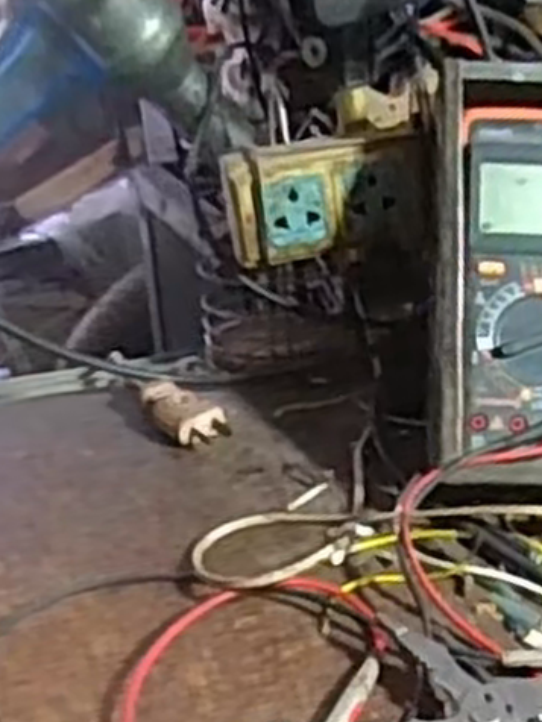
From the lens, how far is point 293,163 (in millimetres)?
613

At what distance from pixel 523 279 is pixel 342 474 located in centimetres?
13.4

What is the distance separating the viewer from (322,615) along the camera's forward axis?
505 mm

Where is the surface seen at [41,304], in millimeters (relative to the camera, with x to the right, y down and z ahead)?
(-383, -91, 2077)

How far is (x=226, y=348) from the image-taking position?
0.702 m

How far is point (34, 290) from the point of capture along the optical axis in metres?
2.083

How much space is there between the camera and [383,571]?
1.748ft

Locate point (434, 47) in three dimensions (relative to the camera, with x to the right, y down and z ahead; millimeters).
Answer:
(95, -177, 694)

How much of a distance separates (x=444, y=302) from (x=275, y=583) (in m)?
0.157

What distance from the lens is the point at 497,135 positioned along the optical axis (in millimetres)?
586

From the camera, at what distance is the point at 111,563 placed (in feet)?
1.802

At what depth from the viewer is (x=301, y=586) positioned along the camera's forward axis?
0.518 m

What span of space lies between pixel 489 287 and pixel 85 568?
0.770ft

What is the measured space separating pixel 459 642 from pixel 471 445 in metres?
0.117

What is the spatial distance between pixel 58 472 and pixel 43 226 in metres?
1.490

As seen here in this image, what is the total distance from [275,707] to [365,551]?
107 millimetres

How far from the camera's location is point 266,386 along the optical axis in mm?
694

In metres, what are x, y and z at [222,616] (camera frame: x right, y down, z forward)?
(-0.021, 0.111, 0.509)
